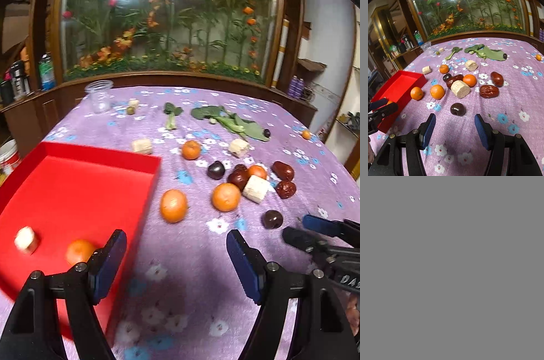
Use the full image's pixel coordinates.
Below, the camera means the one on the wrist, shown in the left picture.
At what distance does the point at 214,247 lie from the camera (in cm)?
17.7

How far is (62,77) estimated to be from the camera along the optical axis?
0.950m

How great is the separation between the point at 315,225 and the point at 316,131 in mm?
1640

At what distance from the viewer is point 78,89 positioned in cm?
104.1

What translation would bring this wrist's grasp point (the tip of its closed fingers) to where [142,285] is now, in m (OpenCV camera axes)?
(-0.034, 0.062, 0.010)

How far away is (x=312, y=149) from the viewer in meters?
0.401

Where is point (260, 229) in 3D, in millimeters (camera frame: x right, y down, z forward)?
(105, 63, 196)

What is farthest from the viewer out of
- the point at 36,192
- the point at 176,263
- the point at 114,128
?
the point at 114,128

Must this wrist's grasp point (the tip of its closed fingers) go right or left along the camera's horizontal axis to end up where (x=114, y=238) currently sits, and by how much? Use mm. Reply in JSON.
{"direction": "left", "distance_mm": 39}

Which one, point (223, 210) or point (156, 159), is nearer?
point (223, 210)

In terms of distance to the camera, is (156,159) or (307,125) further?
(307,125)

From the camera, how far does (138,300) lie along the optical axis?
0.127 m

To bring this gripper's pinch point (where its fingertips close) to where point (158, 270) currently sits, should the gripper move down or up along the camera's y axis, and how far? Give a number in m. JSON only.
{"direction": "down", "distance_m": 0.050}

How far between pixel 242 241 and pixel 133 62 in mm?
1410

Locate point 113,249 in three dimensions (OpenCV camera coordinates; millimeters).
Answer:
(-39, 41, 89)

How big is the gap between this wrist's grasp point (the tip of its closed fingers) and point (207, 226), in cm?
7.7

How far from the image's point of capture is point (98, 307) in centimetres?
11.3

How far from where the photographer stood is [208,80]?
117.1cm

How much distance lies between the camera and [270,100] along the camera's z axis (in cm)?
130.0

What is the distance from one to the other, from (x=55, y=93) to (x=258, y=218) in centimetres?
155.3

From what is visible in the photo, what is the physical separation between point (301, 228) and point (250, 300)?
138mm

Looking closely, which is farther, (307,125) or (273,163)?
(307,125)

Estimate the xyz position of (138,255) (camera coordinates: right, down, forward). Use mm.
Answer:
(-43, 79, 163)

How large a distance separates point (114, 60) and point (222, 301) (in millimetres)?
1458

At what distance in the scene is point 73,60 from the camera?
92.0 centimetres

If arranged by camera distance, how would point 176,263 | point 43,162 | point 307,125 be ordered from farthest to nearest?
point 307,125 → point 43,162 → point 176,263

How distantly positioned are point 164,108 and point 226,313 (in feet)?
1.492
